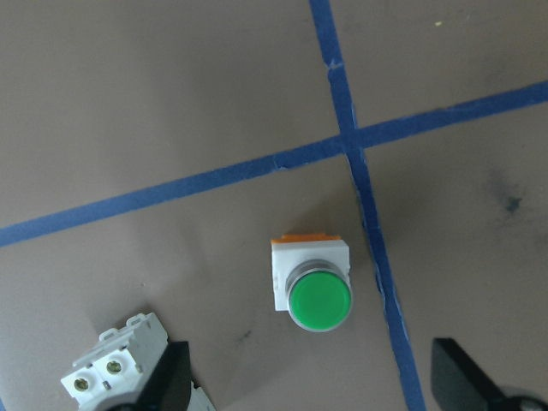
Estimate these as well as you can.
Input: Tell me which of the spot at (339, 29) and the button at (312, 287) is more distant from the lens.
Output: spot at (339, 29)
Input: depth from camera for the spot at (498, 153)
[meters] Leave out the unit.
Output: 0.214
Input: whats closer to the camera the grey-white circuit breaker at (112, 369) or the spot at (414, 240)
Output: grey-white circuit breaker at (112, 369)
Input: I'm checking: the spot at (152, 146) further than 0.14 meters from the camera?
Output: yes
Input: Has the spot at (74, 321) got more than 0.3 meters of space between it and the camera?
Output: no
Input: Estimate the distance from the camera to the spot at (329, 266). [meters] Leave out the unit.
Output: 0.166
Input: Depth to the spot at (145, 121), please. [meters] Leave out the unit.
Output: 0.207
